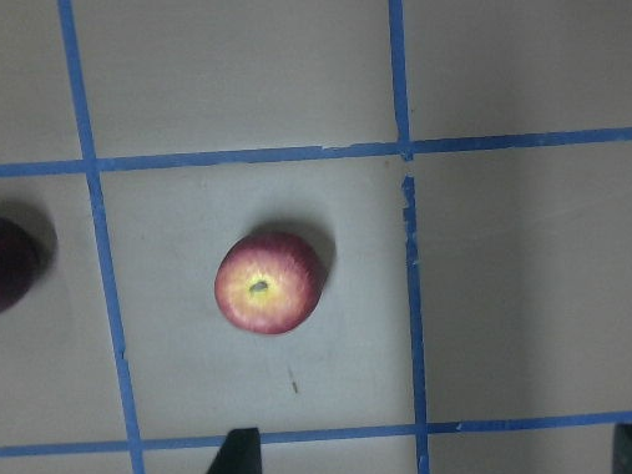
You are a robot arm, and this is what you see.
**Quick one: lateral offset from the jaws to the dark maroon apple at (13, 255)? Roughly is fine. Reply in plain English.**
The side offset from the fingertips to the dark maroon apple at (13, 255) works out to 29 cm to the left.

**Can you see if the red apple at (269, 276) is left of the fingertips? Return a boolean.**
true

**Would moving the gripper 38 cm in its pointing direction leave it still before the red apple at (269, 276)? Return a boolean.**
false

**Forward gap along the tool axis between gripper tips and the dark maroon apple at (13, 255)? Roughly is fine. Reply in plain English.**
The axial distance from the jaws to the dark maroon apple at (13, 255) is 26 cm.

